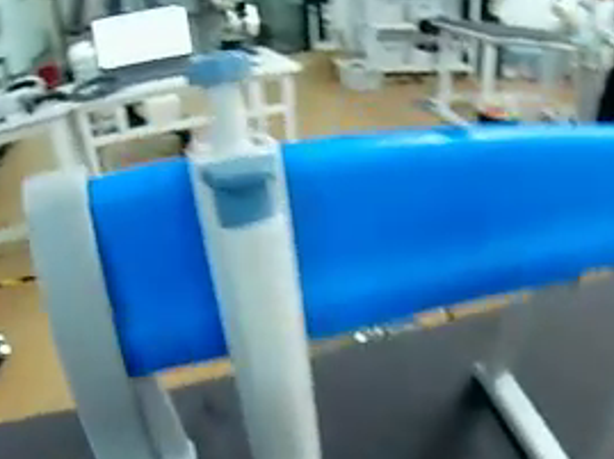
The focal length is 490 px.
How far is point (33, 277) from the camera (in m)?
1.982
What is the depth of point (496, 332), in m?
0.447
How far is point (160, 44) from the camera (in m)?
1.643
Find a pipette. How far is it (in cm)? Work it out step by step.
Position in the image: (254, 302)
Edges: (224, 325), (301, 313)
Span in pixels = sqrt((301 - 224)^2 + (325 - 313)^2) = 78 px
Physical span: about 2.2 cm
Depth = focal length * physical span / span in pixels = 490 * 2.2 / 78 = 13.8 cm
